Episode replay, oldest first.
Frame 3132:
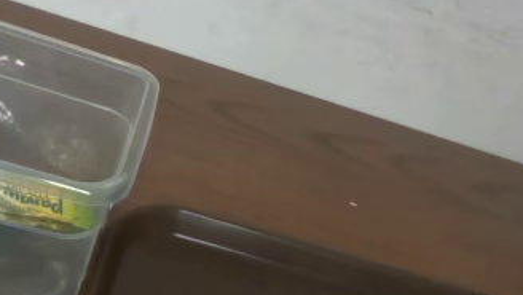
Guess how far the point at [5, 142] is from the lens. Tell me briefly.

About 33.6 cm from the camera.

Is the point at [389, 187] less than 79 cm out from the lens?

Yes.

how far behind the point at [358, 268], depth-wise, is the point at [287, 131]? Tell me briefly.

By about 14.3 cm.

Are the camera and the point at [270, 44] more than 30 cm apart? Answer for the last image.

Yes.

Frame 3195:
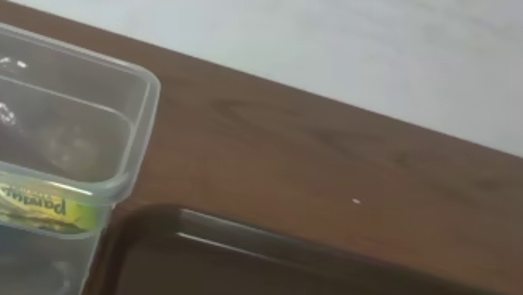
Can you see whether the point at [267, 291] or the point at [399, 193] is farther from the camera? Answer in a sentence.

I think the point at [399, 193].

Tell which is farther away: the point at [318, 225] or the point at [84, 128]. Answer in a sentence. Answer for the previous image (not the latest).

The point at [318, 225] is further away.

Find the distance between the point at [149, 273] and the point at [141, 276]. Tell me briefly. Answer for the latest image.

Around 0.6 cm, point to point.

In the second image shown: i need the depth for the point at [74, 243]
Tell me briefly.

24.1 cm from the camera.

